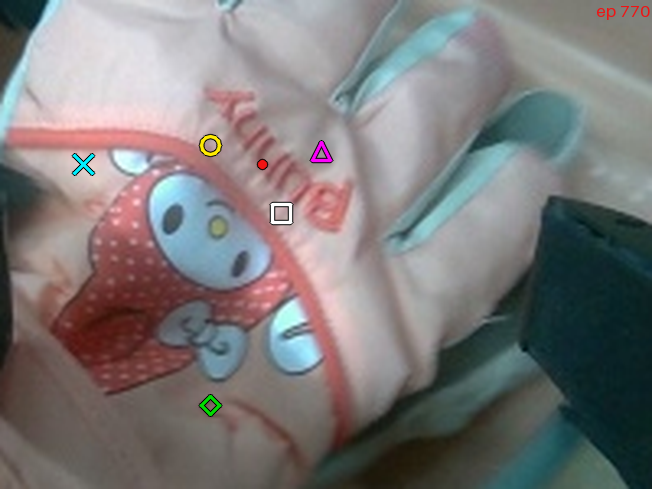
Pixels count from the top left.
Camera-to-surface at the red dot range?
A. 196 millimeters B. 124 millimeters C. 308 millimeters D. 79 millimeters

B

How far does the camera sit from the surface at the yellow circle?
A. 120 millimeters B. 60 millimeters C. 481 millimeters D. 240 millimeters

A

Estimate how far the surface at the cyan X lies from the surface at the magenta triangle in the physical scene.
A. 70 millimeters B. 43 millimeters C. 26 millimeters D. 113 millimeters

B

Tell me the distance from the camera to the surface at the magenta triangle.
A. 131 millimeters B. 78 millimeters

A

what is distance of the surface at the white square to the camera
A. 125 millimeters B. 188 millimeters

A

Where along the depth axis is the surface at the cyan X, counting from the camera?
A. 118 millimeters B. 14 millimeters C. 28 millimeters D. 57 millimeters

A

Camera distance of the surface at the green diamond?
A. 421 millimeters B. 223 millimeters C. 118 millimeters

C

